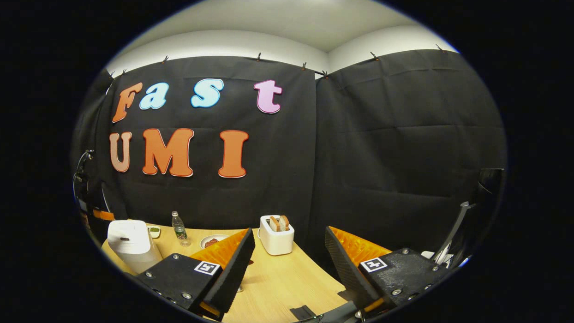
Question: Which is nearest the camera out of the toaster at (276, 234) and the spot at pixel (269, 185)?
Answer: The toaster at (276, 234), I think.

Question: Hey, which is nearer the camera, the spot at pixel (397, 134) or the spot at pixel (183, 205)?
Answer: The spot at pixel (397, 134), I think.

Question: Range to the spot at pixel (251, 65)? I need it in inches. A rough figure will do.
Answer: Approximately 31 inches.

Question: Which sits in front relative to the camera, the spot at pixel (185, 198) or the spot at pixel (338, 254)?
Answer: The spot at pixel (338, 254), it seems.

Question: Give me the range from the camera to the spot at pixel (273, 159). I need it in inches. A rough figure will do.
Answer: The camera is 35 inches from the spot at pixel (273, 159).

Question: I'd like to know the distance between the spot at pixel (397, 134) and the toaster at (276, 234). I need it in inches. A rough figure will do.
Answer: I get 30 inches.

